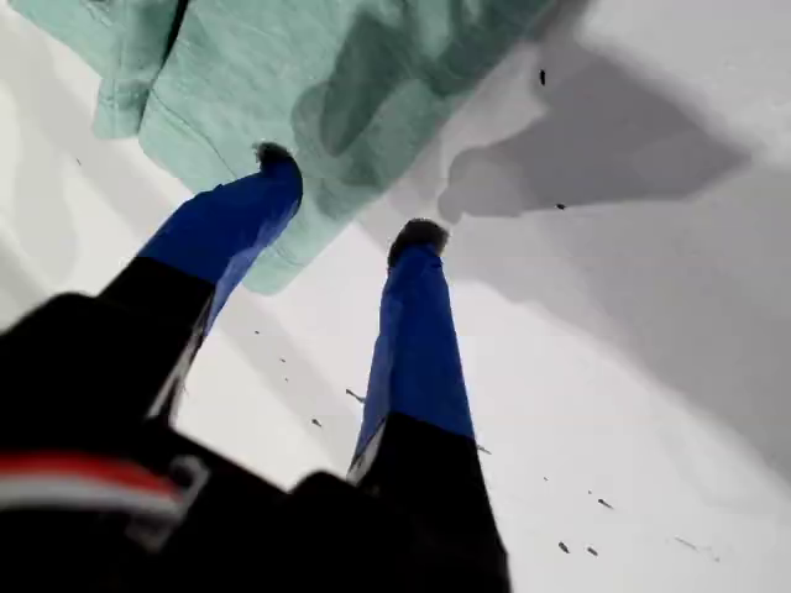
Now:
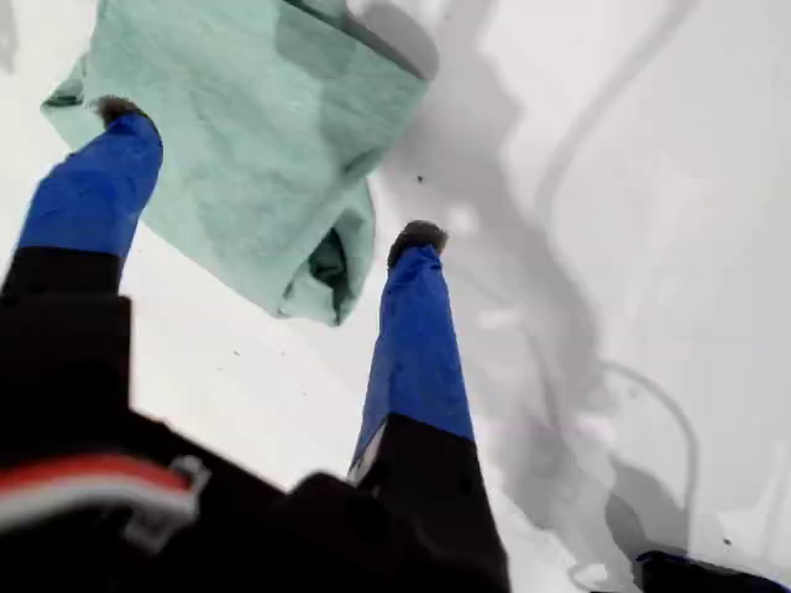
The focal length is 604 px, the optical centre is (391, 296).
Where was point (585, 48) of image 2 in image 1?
out of view
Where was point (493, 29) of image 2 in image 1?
out of view
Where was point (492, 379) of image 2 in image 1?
out of view
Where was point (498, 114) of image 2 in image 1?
out of view
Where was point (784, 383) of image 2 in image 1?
out of view
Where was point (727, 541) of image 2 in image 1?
out of view
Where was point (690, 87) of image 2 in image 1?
out of view
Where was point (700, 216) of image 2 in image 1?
out of view
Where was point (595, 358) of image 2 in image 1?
out of view
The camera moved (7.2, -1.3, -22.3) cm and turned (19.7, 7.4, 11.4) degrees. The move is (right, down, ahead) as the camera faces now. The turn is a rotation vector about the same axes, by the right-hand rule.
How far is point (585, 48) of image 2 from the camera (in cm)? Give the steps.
Same point in image 1: out of view, so can't triangulate
Estimated depth: about 26.7 cm
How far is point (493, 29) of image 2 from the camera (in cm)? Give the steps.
Same point in image 1: out of view, so can't triangulate
Estimated depth: about 27.7 cm
